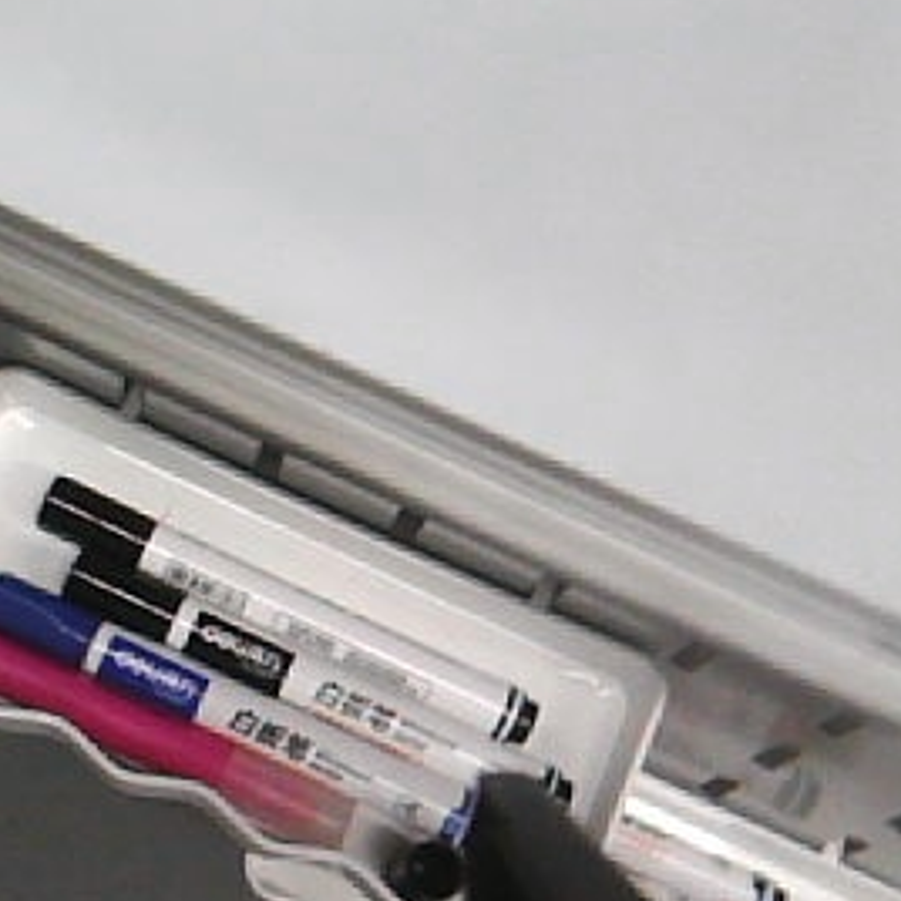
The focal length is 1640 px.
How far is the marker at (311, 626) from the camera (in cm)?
43.6
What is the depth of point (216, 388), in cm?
29.7
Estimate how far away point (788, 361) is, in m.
0.272
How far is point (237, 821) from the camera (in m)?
0.412
